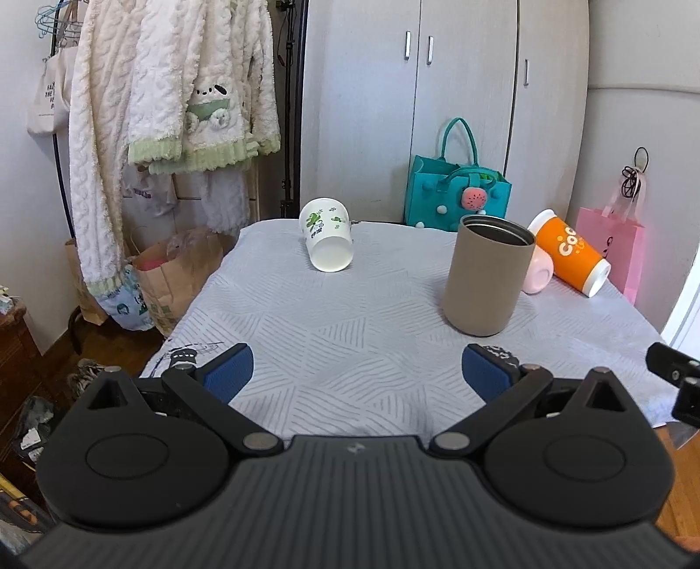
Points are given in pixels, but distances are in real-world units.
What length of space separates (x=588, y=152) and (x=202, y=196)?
4.601 feet

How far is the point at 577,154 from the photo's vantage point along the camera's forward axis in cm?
99.4

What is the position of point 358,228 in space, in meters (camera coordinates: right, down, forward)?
(0.007, -0.065, 0.513)

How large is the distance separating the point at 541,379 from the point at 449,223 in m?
0.860

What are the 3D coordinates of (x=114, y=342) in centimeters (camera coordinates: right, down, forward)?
(-97.0, 29.6, 103.9)

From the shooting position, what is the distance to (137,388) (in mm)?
73

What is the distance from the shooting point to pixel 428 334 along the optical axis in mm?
302

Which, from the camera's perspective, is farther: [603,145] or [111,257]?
[603,145]

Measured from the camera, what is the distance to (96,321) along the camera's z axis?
0.992 meters

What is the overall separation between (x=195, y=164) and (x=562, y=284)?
0.735 meters

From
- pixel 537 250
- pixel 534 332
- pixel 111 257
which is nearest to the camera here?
pixel 534 332

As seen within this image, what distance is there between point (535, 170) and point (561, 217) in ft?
0.844

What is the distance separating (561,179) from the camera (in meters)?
1.043

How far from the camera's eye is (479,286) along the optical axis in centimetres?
27.4

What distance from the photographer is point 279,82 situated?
102.2cm

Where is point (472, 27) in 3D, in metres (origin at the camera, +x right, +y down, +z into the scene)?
(0.380, -0.776, 0.780)

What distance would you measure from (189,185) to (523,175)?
1.244m

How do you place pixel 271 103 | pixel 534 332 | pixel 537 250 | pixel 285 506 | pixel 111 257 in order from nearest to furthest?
1. pixel 285 506
2. pixel 534 332
3. pixel 537 250
4. pixel 111 257
5. pixel 271 103

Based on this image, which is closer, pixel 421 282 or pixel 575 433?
pixel 575 433

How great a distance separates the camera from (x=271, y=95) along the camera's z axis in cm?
82.3

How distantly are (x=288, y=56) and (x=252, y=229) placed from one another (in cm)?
89.7

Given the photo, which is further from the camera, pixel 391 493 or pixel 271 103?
pixel 271 103

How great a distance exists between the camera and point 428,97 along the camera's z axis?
0.899 metres
